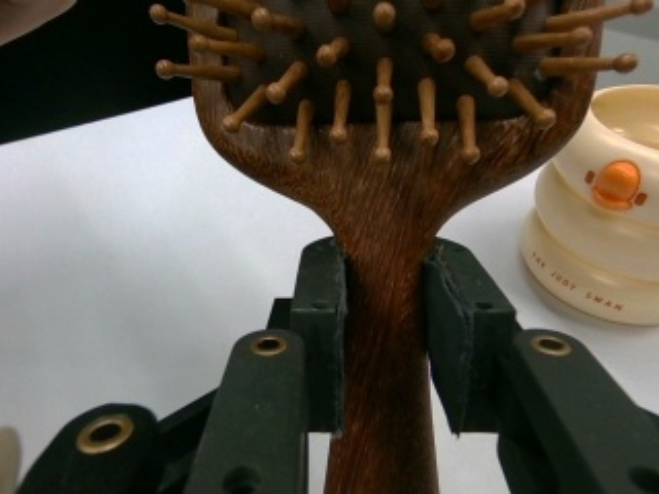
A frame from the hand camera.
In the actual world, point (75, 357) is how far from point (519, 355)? about 9.6 inches
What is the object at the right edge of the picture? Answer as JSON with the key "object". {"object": "cream-colored ringed container"}
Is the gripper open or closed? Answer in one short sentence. The gripper is closed on something, with its jaws kept apart by what it holds.
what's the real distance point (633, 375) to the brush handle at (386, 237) about 8.0 inches
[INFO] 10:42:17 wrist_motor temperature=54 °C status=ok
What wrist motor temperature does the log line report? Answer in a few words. 54 °C
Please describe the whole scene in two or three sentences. A wooden paddle brush with round-tipped wooden pins is held upright in the view, with dark gripper jaws on either side of its handle. Behind it is a plain white surface, with a cream-colored, ringed container bearing an orange decoration on the right. The upper left corner of the background is black.
